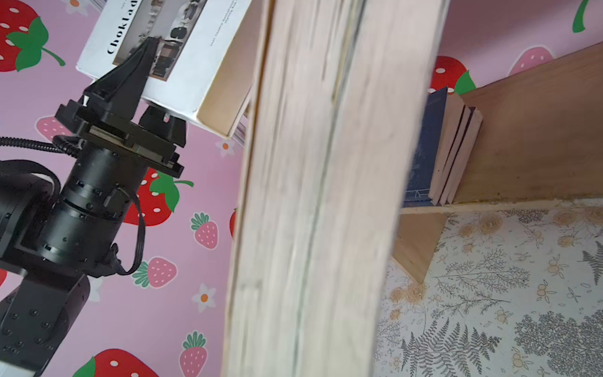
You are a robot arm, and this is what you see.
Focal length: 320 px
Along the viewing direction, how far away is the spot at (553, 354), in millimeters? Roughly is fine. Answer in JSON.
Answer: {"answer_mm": 394}
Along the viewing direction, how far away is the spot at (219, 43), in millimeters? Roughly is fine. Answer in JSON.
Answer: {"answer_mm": 239}
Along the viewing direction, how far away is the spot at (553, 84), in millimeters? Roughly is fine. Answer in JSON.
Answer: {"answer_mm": 362}
